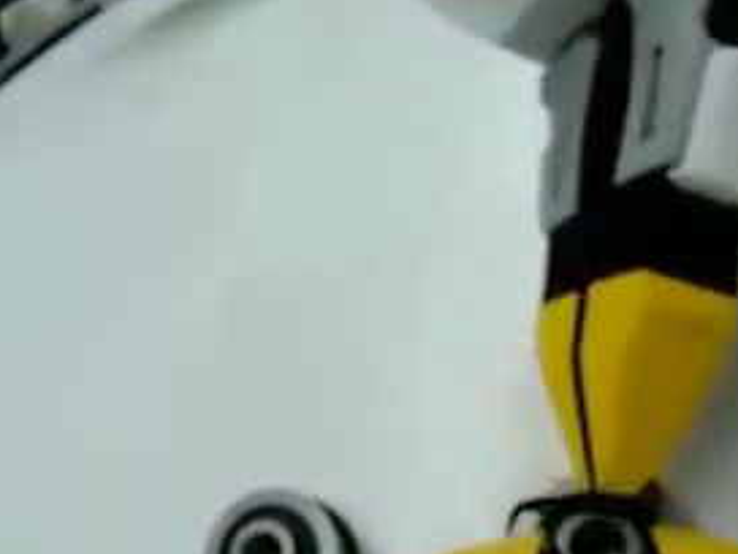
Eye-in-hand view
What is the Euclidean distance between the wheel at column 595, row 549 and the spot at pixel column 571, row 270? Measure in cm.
7

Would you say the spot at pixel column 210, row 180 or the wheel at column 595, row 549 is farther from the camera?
spot at pixel column 210, row 180

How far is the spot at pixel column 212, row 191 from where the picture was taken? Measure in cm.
32

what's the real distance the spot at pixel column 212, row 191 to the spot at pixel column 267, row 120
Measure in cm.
7

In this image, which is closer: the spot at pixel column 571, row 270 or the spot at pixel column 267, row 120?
spot at pixel column 571, row 270

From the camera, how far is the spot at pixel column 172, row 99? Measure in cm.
47

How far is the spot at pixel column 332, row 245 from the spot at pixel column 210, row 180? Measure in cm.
12

